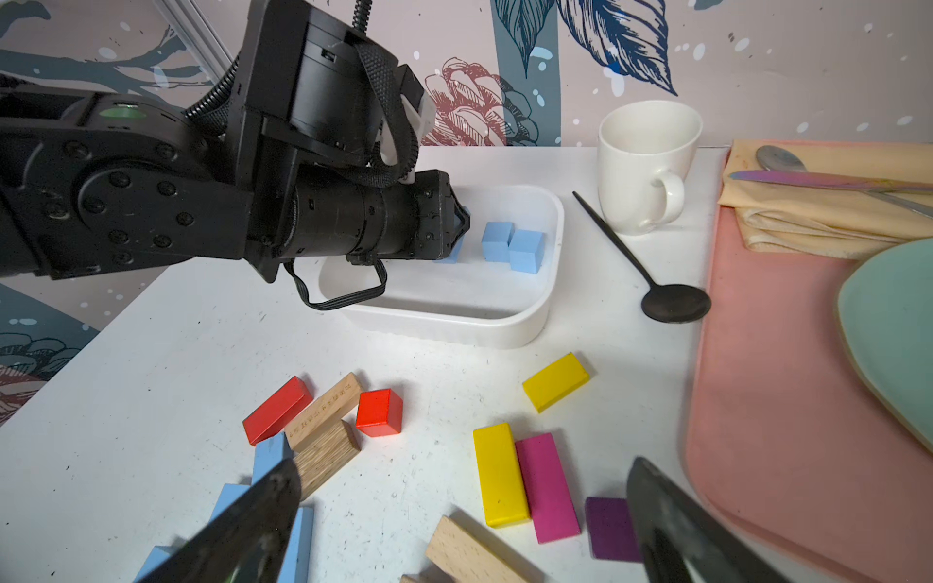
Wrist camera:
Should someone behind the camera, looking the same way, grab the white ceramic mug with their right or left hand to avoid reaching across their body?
Right
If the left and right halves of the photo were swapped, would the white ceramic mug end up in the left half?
Yes
